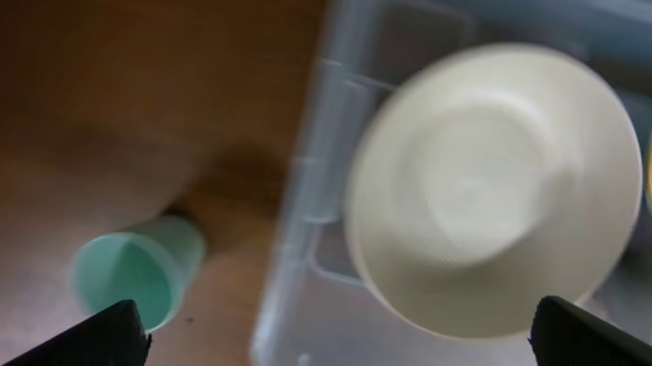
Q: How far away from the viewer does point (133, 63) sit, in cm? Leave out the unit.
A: 34.6
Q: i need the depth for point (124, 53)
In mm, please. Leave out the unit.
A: 345
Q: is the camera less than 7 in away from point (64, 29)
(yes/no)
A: no
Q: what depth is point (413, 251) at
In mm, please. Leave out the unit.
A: 318
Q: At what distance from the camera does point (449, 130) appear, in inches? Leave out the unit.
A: 11.8
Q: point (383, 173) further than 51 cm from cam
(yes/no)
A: no
